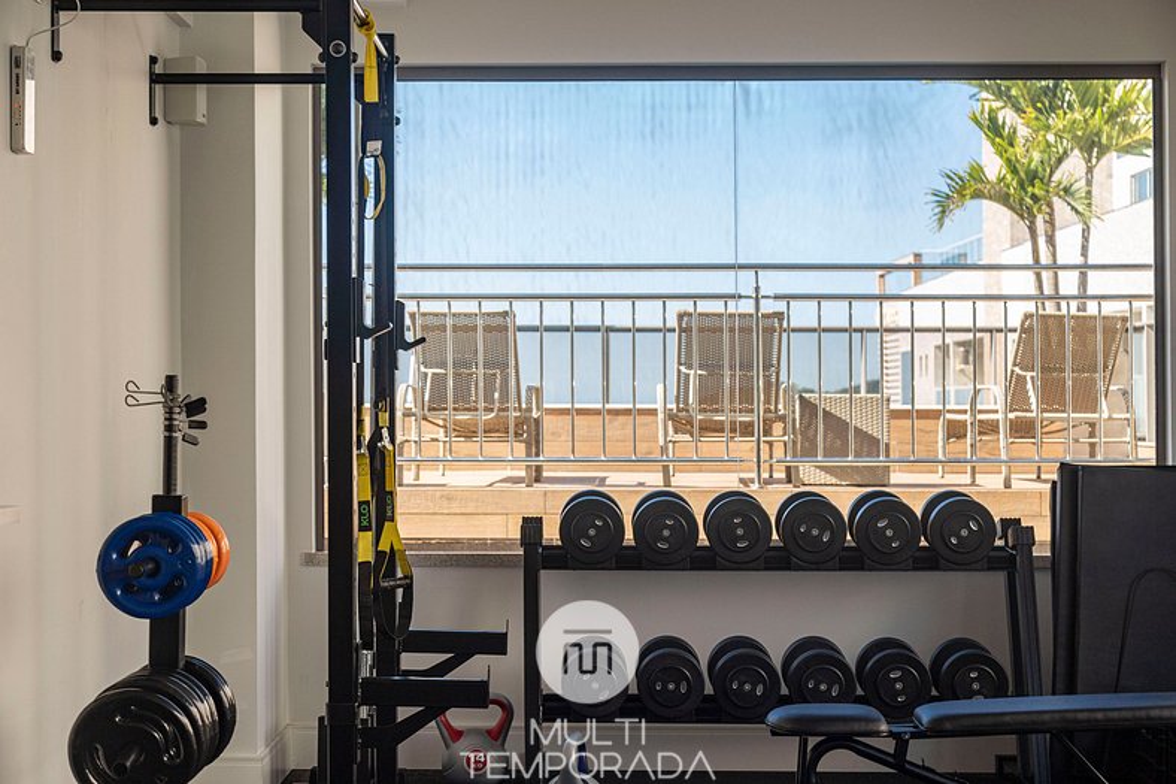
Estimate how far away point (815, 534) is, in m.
3.201
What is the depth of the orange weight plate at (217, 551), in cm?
253.7
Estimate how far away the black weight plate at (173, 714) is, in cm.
243.4
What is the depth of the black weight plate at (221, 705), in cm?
256.2
